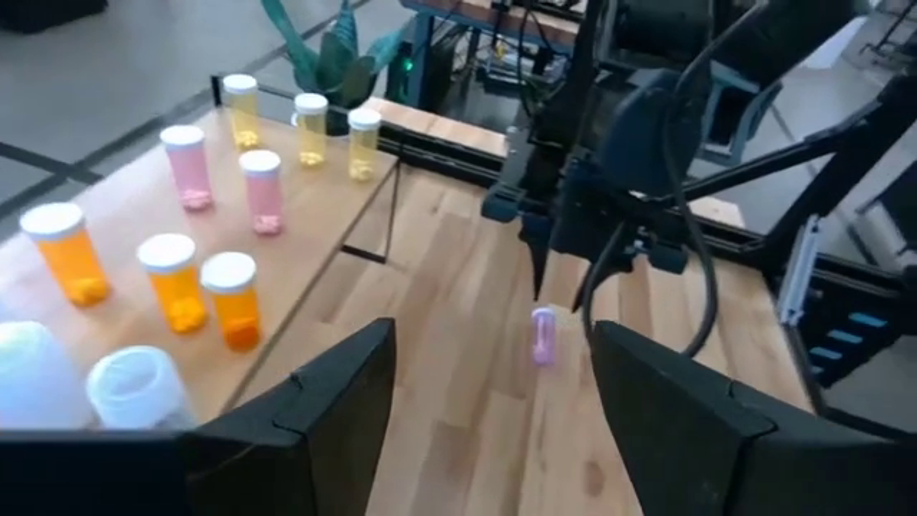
If the two vertical halves of the frame changed places, would the small orange white-capped medicine bottle at <52, 222> be found to the right of the centre line?
Answer:
Yes
If the left and right halves of the photo were swapped, would the small orange white-capped medicine bottle at <52, 222> end up in the right half?
Answer:
Yes
